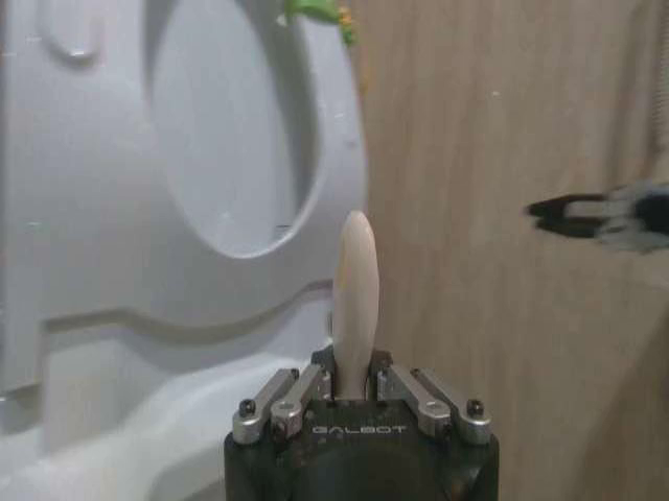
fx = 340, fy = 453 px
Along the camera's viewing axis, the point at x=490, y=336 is 0.682 m out.
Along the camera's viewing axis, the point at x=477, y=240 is 0.692 m out.
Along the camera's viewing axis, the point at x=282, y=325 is 0.447 m out.
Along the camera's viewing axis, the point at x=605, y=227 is 0.290 m out.
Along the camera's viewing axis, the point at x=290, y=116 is 0.450 m out.
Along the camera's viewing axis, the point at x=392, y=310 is 0.815 m out.
